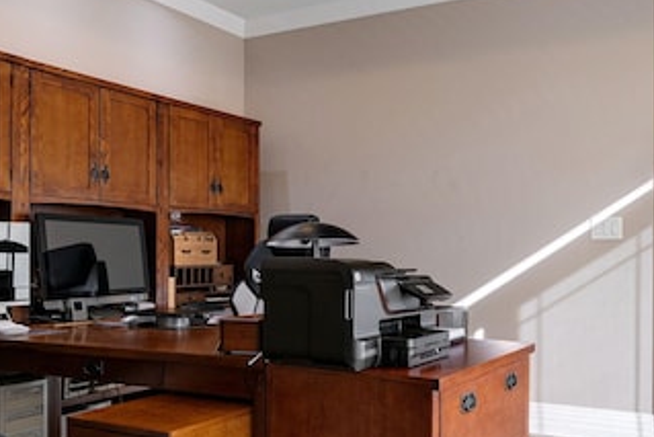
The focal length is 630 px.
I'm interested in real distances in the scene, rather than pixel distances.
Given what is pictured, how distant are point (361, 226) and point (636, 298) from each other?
6.27 ft

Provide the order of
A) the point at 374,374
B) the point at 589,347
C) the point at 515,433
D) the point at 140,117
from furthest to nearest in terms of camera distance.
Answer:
the point at 140,117
the point at 589,347
the point at 515,433
the point at 374,374

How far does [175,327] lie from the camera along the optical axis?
270 cm

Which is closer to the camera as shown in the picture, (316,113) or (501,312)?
(501,312)

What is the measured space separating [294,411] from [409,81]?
2866mm

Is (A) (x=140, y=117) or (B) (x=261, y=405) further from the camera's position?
(A) (x=140, y=117)

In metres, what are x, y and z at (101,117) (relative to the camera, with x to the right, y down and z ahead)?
(-1.19, -0.54, 3.79)

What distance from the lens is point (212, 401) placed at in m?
2.05

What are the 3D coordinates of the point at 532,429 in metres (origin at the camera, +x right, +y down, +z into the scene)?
(1.24, 1.28, 3.57)

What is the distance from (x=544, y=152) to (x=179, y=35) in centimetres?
263

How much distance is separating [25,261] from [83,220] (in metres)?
0.38

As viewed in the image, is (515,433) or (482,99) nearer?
(515,433)

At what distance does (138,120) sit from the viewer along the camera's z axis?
3.99 m

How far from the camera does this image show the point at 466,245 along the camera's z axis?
392 cm

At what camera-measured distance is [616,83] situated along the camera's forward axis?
11.1 ft

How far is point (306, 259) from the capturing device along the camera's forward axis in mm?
1790

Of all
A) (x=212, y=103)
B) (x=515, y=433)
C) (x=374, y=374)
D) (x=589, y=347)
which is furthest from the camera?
(x=212, y=103)

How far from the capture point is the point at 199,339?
2369 millimetres

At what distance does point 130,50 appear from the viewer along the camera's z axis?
4.34 metres

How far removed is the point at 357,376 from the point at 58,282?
227cm

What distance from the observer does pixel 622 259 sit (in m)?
3.30

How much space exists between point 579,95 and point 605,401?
70.6 inches

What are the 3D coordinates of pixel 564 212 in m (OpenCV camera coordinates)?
(1.41, -0.04, 3.53)
